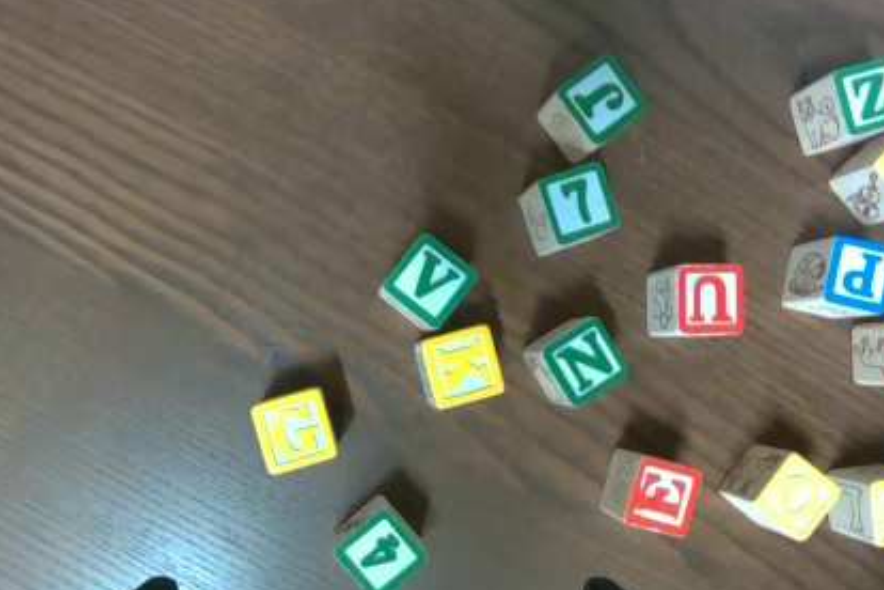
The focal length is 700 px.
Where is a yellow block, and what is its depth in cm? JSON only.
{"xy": [293, 426], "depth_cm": 29.0}
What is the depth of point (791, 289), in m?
0.327
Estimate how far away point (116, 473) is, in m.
0.317
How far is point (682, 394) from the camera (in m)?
0.330
